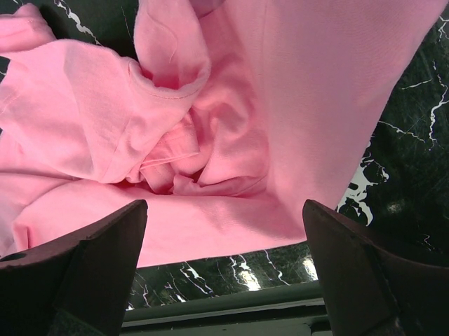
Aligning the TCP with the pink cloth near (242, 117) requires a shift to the right.
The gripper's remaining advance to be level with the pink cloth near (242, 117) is 3.0 inches.
